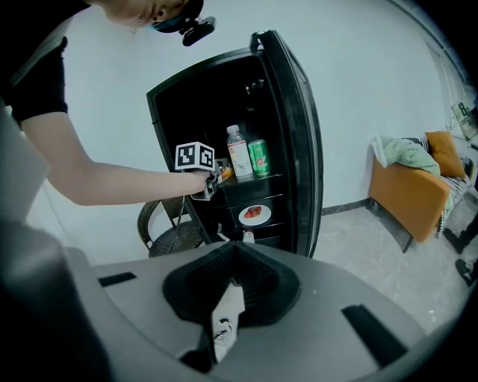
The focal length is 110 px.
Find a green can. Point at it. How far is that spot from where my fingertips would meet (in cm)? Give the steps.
Where the fingertips would meet: at (229, 241), depth ≈ 10.7 cm
Green can: at (258, 148), depth ≈ 34.6 cm
Forward = object depth - fingertip depth = 34.6 - 10.7 = 23.9 cm
Right of the fingertips ≈ 7.4 cm
Down from the fingertips ≈ -18.1 cm
Distance = √(forward² + right² + down²) = √(23.9² + 7.4² + (-18.1)²) = 30.9 cm
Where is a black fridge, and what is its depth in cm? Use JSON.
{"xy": [256, 88], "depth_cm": 24.8}
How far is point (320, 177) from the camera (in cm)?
51.4
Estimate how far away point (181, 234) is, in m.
0.710
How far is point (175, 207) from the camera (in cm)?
80.7
